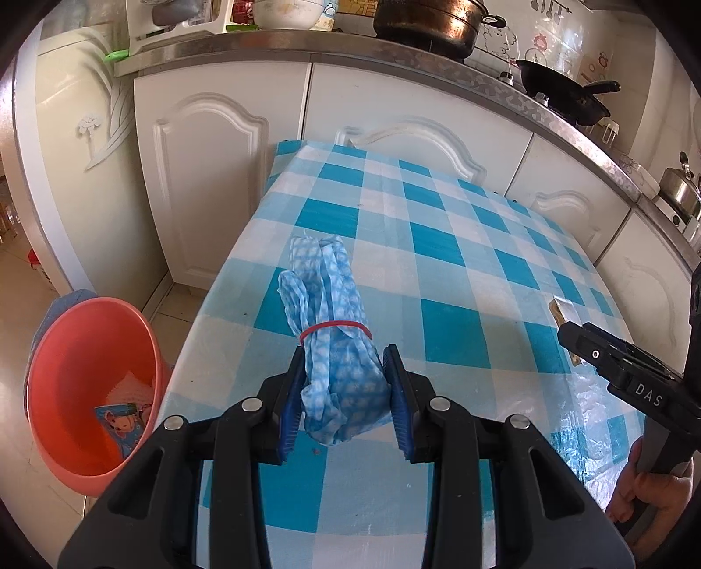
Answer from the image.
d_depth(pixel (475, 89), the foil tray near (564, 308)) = 14.1 centimeters.
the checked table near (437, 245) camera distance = 26.4 centimeters.
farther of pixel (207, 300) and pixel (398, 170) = Pixel (398, 170).
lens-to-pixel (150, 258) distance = 69.7 centimeters.
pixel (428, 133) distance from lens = 39.5 centimeters.
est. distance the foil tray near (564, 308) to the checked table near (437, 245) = 14.2 centimeters.
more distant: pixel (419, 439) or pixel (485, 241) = Pixel (485, 241).
